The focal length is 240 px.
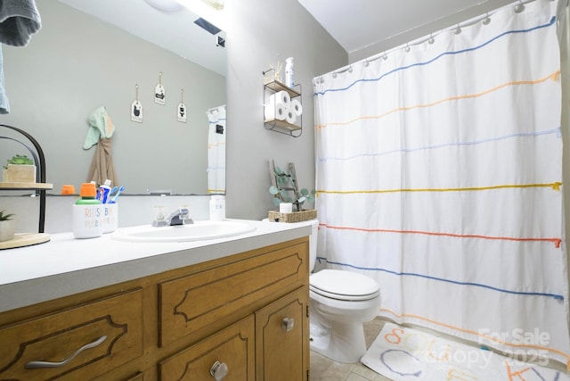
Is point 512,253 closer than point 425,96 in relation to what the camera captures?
Yes

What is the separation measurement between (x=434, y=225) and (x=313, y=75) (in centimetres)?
150

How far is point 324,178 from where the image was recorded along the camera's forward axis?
2.02 meters

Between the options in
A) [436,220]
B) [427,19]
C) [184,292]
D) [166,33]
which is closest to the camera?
[184,292]

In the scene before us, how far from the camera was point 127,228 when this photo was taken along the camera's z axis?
0.93 metres

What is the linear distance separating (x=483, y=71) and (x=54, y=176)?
7.03 ft

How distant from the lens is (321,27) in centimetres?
213

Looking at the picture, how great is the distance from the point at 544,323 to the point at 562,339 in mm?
88

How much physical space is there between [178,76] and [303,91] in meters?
1.09

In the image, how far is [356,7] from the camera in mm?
1904

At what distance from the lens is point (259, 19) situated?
5.14ft

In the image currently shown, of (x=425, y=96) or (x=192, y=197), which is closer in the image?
(x=192, y=197)

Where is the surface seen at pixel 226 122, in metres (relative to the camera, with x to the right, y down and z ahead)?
(-0.33, -0.38, 1.35)

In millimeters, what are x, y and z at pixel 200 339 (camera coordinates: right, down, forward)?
(-219, 387, 625)

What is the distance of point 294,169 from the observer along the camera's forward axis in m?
1.81

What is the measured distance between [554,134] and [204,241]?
177 centimetres

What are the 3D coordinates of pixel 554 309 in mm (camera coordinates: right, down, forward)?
(1397, 614, 1244)

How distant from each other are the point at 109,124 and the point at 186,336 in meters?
0.82

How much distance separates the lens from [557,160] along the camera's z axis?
4.03 feet

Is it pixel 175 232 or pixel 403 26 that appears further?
pixel 403 26

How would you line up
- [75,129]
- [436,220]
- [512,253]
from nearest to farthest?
[75,129], [512,253], [436,220]

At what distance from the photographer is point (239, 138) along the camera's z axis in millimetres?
1415

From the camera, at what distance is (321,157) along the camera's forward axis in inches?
80.0
